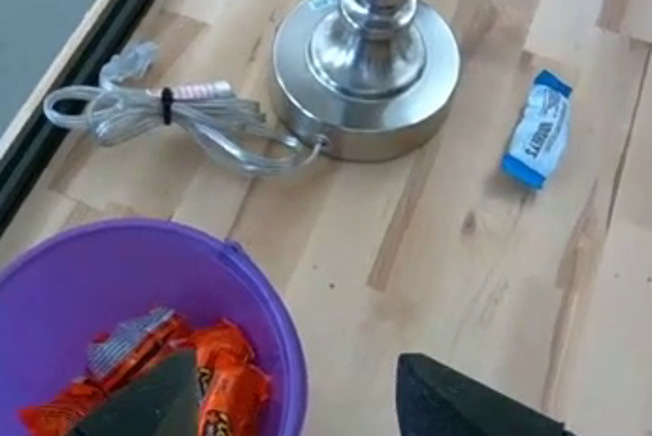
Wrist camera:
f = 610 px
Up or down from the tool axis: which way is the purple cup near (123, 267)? down
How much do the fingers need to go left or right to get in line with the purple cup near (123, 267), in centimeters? 7 centimeters to the left
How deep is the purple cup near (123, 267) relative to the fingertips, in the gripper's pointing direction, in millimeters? 185 millimeters
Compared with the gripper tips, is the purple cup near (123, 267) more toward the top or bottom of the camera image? top
